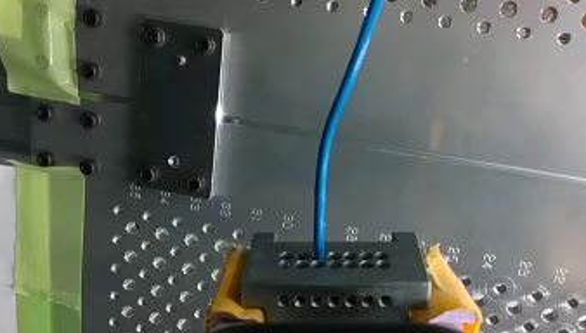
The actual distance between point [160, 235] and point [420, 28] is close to 20.2 cm.
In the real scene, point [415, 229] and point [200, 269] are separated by 13.9 cm, point to point.
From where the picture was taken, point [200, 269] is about 33.7 cm away.
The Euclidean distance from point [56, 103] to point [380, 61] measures 20.1 cm.
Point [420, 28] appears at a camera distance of 27.7 cm.
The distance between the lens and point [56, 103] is 33.7 cm.
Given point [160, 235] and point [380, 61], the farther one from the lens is point [160, 235].
